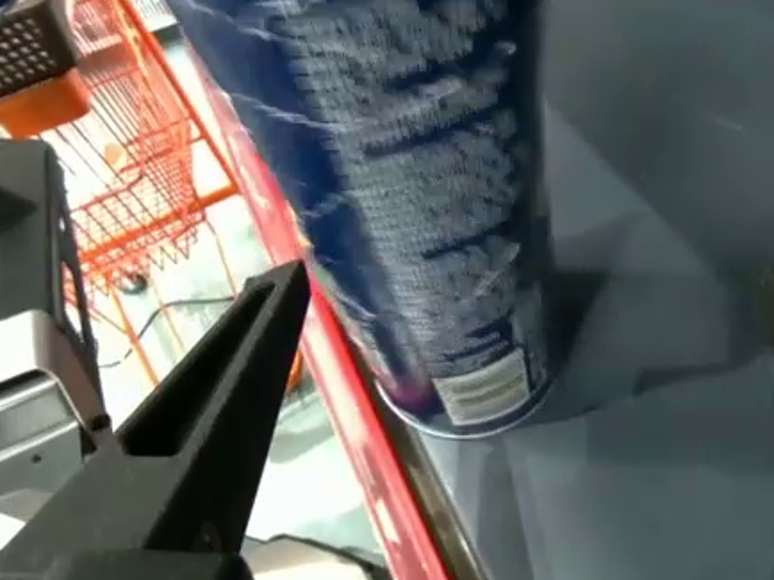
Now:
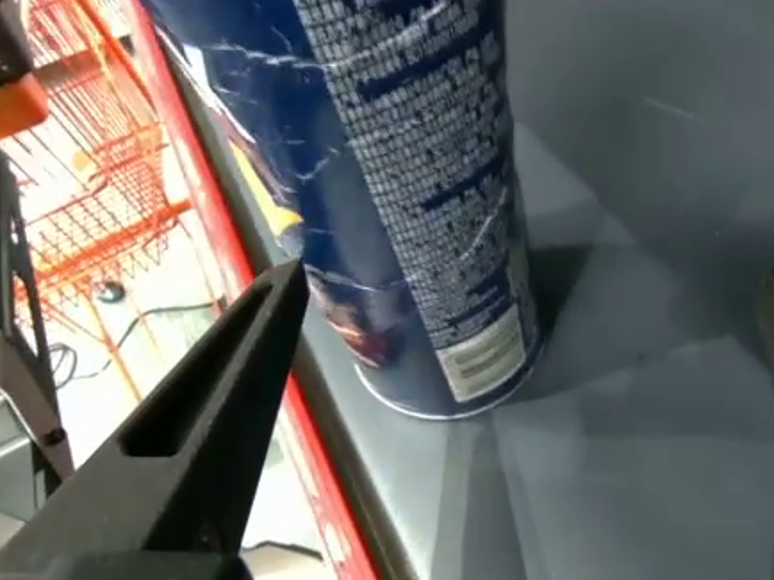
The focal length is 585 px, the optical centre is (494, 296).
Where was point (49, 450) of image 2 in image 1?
[95, 435]
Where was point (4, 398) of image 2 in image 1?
[55, 383]
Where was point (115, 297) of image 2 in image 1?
[136, 288]
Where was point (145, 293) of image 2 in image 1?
[167, 285]
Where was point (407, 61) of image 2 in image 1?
moved
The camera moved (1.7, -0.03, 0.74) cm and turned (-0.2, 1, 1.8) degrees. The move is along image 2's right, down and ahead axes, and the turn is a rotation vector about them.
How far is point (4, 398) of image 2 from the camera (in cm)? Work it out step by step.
Match in image 1: (55, 383)
Lens distortion: small
Corrected for the turn = (55, 383) rotated by (0.2, -1, -1.8) degrees = (42, 396)
Disparity in x = 42 - 4 = 38 px
Pixels from centre = 42 - 494 = -452 px
Depth = (focal length · move right - pixels from centre · move ahead) / disparity = (585 · 1.7 - (-452) · 0.74) / 38 = (994.5 - (-334.48)) / 38 = 1328.98 / 38 = 35.0 cm
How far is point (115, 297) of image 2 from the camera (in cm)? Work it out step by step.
Match in image 1: (136, 288)
Lens distortion: small
Corrected for the turn = (136, 288) rotated by (0.2, -1, -1.8) degrees = (122, 297)
Disparity in x = 122 - 115 = 7 px, too small to triangulate
Depth by eye ≈ 135.7 cm
